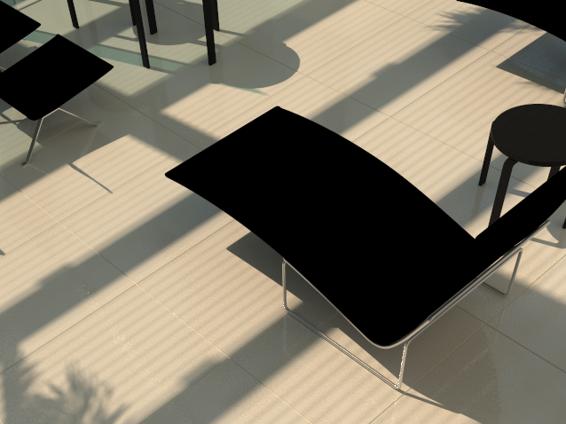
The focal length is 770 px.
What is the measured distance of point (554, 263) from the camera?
181 inches

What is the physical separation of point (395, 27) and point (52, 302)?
3.70 metres

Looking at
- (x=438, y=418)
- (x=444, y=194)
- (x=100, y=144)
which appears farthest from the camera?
(x=100, y=144)

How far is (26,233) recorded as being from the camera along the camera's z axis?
495 cm

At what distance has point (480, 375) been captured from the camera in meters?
3.98

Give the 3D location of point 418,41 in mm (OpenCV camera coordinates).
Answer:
(1026, -1266, 6546)

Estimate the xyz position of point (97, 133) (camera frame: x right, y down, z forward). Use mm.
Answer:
(-1344, -557, 5773)

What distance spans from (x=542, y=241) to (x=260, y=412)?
6.68 ft

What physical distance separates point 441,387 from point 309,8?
159 inches

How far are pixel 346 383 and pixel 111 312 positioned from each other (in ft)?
4.67

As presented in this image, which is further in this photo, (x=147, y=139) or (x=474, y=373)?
(x=147, y=139)

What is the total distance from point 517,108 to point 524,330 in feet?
4.48

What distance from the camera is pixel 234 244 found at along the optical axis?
4.81 metres

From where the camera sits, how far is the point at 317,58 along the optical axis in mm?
6426

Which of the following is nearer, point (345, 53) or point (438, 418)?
point (438, 418)

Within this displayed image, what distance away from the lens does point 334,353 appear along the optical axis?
412 cm

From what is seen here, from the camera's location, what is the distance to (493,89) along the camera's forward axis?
5994 millimetres

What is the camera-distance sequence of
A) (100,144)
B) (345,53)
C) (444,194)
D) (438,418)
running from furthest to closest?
(345,53) > (100,144) > (444,194) > (438,418)

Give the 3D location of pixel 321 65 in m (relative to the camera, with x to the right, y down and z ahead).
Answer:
(0.28, -1.08, 6.34)

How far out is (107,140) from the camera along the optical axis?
5.70 meters

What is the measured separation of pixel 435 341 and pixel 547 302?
686 mm

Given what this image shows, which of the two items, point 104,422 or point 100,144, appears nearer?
point 104,422

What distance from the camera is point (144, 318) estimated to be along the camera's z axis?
4352 mm
